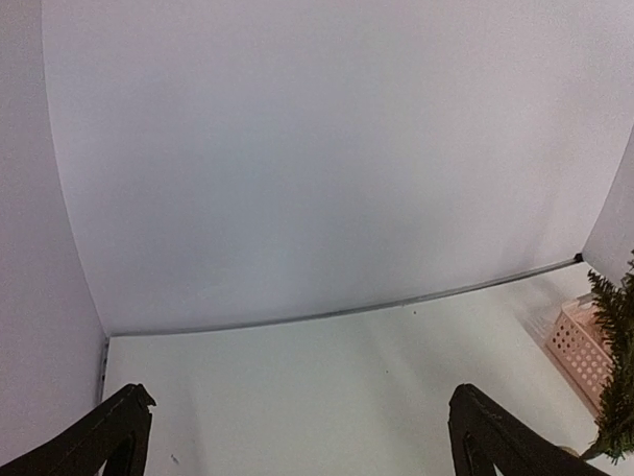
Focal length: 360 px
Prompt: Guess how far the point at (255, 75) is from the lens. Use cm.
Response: 34.6cm

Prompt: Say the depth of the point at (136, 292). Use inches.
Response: 17.3in

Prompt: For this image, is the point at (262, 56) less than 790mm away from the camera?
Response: Yes

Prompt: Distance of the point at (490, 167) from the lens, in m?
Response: 0.524m

